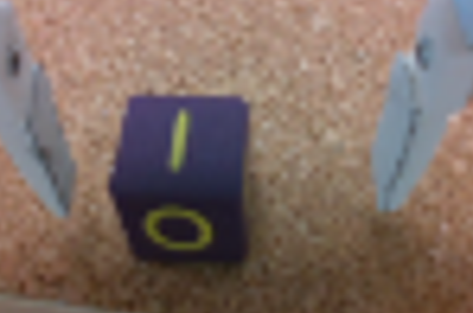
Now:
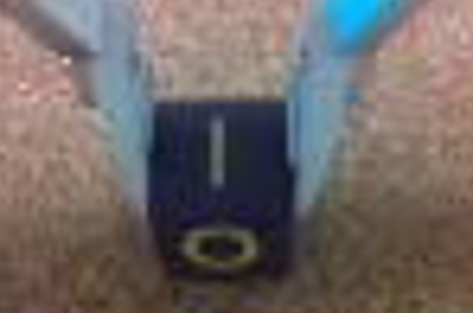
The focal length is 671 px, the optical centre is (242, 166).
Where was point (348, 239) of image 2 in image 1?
[292, 240]
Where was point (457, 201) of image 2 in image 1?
[396, 212]
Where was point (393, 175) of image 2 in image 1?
[341, 185]
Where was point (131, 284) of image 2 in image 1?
[87, 265]
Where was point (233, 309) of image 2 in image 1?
[177, 295]
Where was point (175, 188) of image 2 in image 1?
[132, 178]
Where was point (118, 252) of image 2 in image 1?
[80, 236]
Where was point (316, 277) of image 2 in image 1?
[258, 272]
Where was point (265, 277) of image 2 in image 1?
[210, 268]
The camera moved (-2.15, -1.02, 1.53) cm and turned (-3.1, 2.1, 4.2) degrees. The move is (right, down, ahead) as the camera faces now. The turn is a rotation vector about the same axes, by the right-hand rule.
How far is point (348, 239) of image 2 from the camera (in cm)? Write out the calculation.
In image 1: (292, 240)
Lens distortion: small
Without the rotation = (292, 240) rotated by (3.1, -2.1, -4.2) degrees = (271, 200)
Disparity in x = 271 - 348 = -77 px
Pixels from centre = 271 - 242 = 29 px
Depth = (focal length * move right - pixels from centre * move ahead) / disparity = (671 * (-2.15) - 29 * 1.53) / (-77) = (-1442.65 - 44.37) / (-77) = -1487.02 / (-77) = 19.3 cm
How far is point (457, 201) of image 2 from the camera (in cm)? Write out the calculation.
In image 1: (396, 212)
Lens distortion: small
Without the rotation = (396, 212) rotated by (3.1, -2.1, -4.2) degrees = (372, 165)
Disparity in x = 372 - 457 = -85 px
Pixels from centre = 372 - 242 = 130 px
Depth = (focal length * move right - pixels from centre * move ahead) / disparity = (671 * (-2.15) - 130 * 1.53) / (-85) = (-1442.65 - 198.9) / (-85) = -1641.55 / (-85) = 19.3 cm
